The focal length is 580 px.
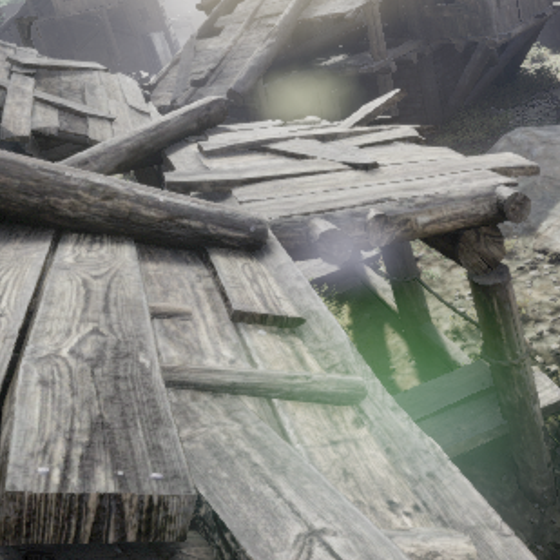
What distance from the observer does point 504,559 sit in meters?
2.00

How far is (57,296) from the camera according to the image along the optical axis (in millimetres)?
2596

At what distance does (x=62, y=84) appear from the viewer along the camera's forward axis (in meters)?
10.5

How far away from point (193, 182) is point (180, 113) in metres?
2.95

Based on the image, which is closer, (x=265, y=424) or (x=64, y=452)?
(x=64, y=452)

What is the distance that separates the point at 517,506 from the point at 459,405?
1232mm

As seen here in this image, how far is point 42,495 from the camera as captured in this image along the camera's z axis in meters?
1.46

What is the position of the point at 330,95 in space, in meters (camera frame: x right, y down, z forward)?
(1.57, -5.74, 17.16)

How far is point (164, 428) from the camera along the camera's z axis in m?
1.81

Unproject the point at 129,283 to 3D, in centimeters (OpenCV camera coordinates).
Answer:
(-73, -1, 297)

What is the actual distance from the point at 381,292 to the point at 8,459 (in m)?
8.20

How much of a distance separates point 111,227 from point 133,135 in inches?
158

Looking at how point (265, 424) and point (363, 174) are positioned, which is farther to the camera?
point (363, 174)

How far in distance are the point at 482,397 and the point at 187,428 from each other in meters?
5.43

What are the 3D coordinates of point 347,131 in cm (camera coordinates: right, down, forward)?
(89, -198, 740)

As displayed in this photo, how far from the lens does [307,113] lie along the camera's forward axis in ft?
54.4

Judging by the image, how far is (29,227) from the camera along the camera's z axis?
12.4 ft

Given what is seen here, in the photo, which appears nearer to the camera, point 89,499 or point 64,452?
point 89,499

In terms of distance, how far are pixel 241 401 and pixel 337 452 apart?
1.40 feet

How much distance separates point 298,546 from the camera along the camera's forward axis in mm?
1686

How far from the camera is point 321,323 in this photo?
3.31 m

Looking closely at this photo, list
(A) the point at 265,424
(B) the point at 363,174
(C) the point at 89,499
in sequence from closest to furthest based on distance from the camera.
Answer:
(C) the point at 89,499 < (A) the point at 265,424 < (B) the point at 363,174

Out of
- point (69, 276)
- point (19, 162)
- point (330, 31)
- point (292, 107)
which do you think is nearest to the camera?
point (69, 276)
